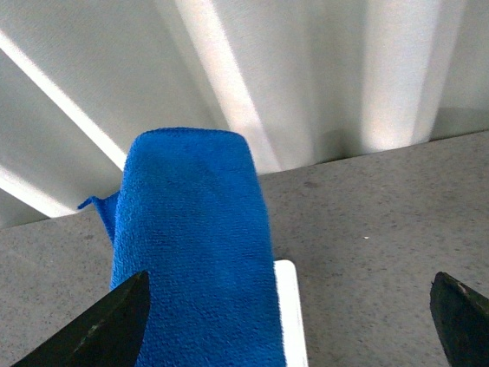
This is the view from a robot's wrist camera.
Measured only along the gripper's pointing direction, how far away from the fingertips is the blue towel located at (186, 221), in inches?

I'd say 4.0 in.

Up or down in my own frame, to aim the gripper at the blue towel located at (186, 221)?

The gripper should go down.

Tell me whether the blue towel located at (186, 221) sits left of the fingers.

Yes.

